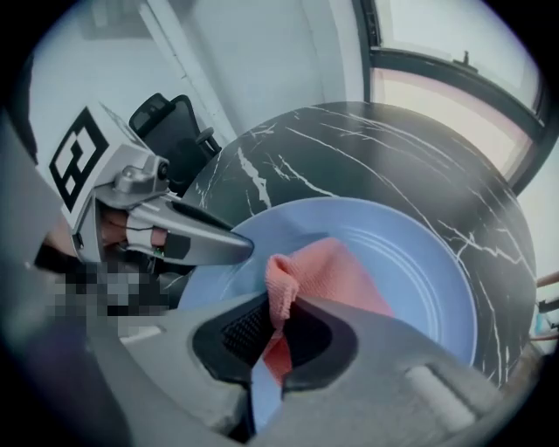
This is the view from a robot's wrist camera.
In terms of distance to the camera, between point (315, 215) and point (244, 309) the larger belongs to point (315, 215).
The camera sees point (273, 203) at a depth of 6.9 inches.
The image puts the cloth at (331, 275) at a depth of 4.2 inches.
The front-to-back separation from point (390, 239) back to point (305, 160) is 4.6 inches.
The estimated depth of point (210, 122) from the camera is 24.7 inches.
